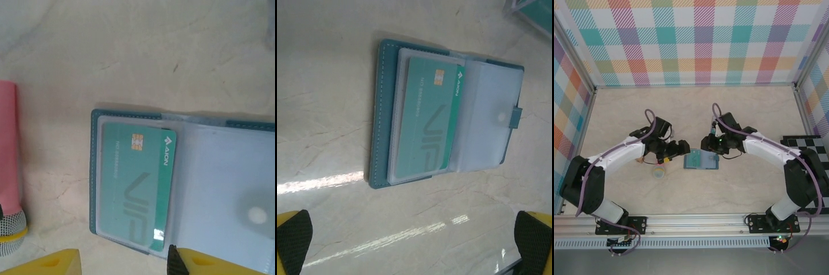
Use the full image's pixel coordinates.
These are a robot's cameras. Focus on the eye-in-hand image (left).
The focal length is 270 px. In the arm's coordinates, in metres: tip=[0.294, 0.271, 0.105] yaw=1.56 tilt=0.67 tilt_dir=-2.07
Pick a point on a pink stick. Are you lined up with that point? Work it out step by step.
Pink stick: pixel (2, 148)
Going straight down, the gripper lands at: (204, 200)
Error right in the picture ~ -0.192 m
Error up in the picture ~ 0.023 m
Picture right, in the arm's axes = (cos(yaw), sin(yaw)) = (cos(1.56), sin(1.56)) = (0.011, 1.000)
Picture up, in the arm's axes = (-sin(yaw), cos(yaw)) = (-1.000, 0.011)
Move = error right * picture right + error up * picture up = -0.192 * (0.011, 1.000) + 0.023 * (-1.000, 0.011) = (-0.025, -0.192) m
Goal = tip + move = (0.294, 0.271) + (-0.025, -0.192) = (0.269, 0.079) m
Length of the move = sqrt((-0.025)**2 + (-0.192)**2) = 0.194 m
Lined up (within 0.02 m)? 0.194 >= 0.02, so no
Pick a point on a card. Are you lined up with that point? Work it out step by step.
Card: pixel (137, 185)
Going straight down, the gripper lands at: (204, 200)
Error right in the picture ~ -0.045 m
Error up in the picture ~ 0.005 m
Picture right, in the arm's axes = (cos(yaw), sin(yaw)) = (cos(1.56), sin(1.56)) = (0.011, 1.000)
Picture up, in the arm's axes = (-sin(yaw), cos(yaw)) = (-1.000, 0.011)
Move = error right * picture right + error up * picture up = -0.045 * (0.011, 1.000) + 0.005 * (-1.000, 0.011) = (-0.005, -0.045) m
Goal = tip + move = (0.294, 0.271) + (-0.005, -0.045) = (0.289, 0.226) m
Length of the move = sqrt((-0.005)**2 + (-0.045)**2) = 0.045 m
Lined up (within 0.02 m)? 0.045 >= 0.02, so no
